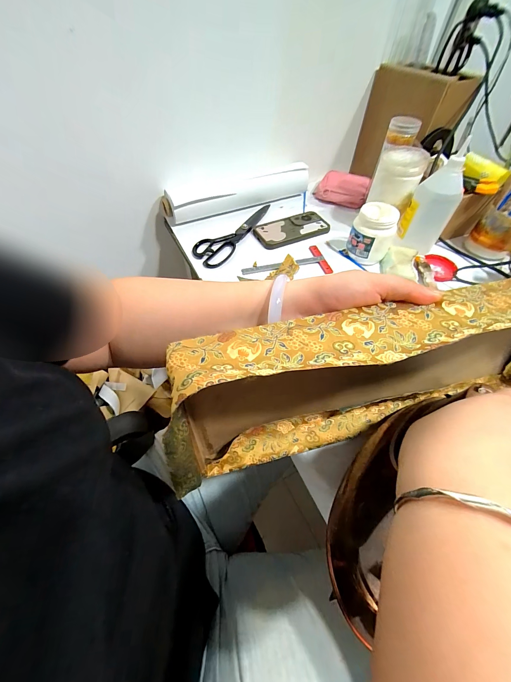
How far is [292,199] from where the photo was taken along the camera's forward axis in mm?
712

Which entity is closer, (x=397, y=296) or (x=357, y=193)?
(x=397, y=296)

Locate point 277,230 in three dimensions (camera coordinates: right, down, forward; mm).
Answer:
(48, -246, 606)

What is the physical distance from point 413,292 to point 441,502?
0.582ft

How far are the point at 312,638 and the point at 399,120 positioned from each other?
81.2 cm

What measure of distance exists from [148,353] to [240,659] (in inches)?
13.99

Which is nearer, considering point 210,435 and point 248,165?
point 210,435

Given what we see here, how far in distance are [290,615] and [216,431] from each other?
0.253m

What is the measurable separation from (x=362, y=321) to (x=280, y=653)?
0.383m

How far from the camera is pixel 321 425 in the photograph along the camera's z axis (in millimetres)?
334

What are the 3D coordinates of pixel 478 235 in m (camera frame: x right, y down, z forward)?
(0.446, -0.210, 0.546)

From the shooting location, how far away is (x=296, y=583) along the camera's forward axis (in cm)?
36.7

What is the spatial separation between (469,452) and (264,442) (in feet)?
0.698

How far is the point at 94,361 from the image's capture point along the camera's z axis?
315 millimetres

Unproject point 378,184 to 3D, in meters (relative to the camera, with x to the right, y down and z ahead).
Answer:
(0.232, -0.294, 0.516)

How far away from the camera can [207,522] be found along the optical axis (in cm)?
41.9

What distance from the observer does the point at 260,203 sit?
67.5cm

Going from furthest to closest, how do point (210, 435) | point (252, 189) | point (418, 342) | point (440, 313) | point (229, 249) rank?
1. point (252, 189)
2. point (229, 249)
3. point (210, 435)
4. point (440, 313)
5. point (418, 342)

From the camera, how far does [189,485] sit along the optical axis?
28.5cm

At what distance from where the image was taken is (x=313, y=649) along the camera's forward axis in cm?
31.3

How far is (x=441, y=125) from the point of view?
23.10 inches

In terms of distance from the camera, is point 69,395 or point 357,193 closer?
point 69,395

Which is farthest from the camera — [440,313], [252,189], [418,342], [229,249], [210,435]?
[252,189]
